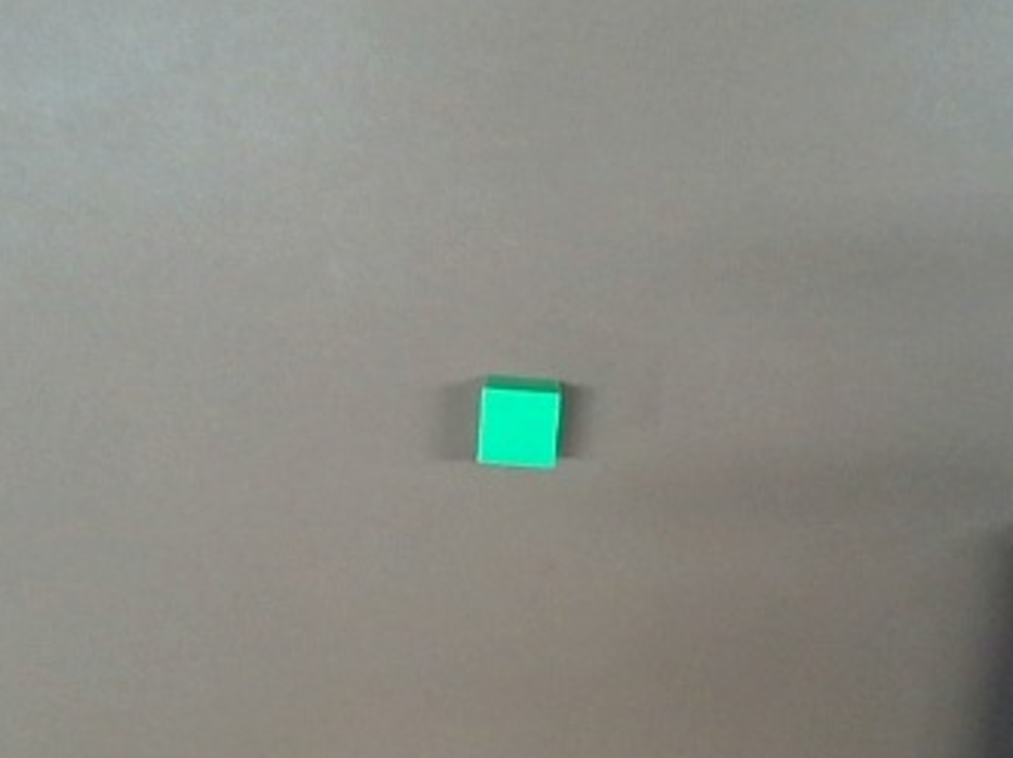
Question: Can I get the width of the green cube near 514,409? (in centimeters)
Answer: around 3.6 cm

